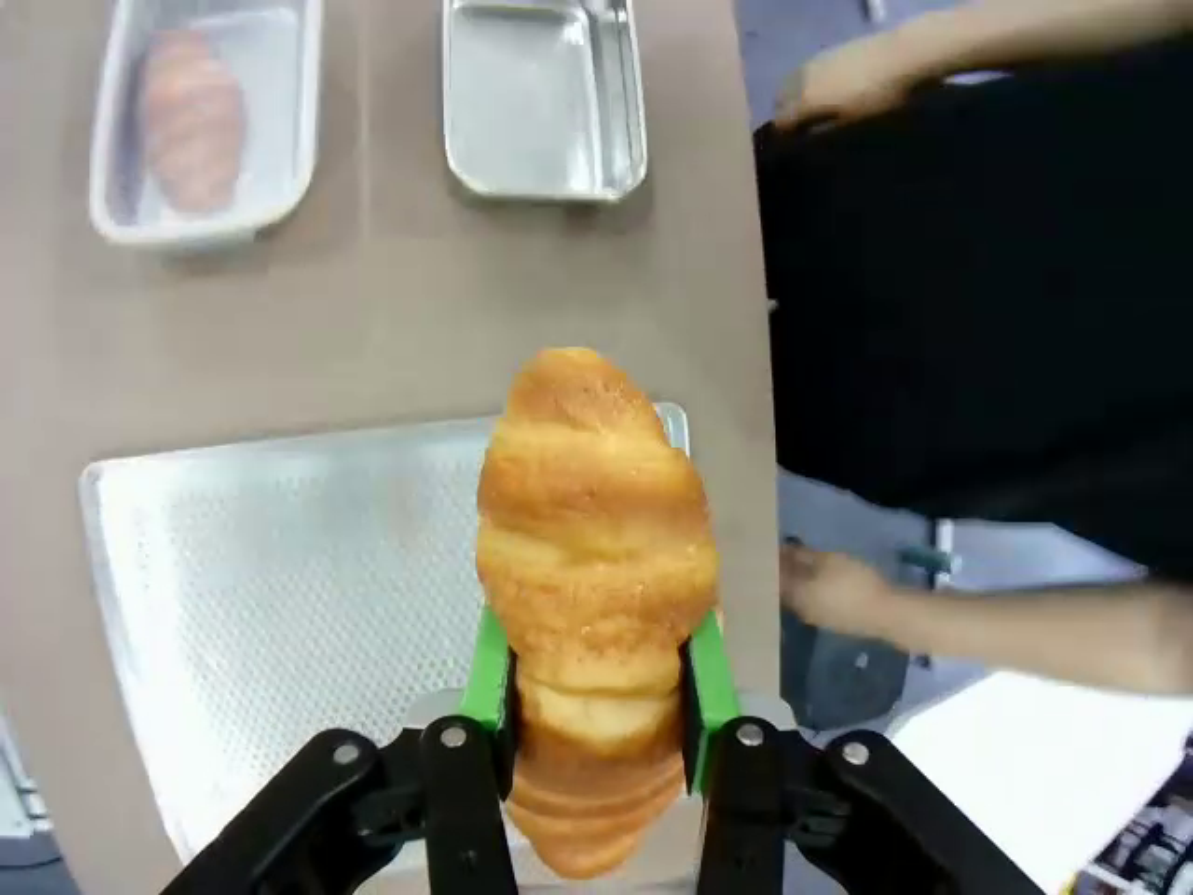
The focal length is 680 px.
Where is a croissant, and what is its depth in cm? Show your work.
Position in the image: (593, 541)
Edges: (494, 613), (705, 613)
Size in pixels = 705 - 494 = 211 px
Physical size ≈ 4.1 cm
Distance from the camera = focal length · physical size / size in pixels = 680 · 4.1 / 211 = 13.2 cm
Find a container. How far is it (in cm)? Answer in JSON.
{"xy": [267, 41], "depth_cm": 35.2}
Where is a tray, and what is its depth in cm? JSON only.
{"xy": [287, 588], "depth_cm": 38.8}
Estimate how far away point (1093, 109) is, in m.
0.308
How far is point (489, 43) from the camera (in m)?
0.410
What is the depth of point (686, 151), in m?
0.468
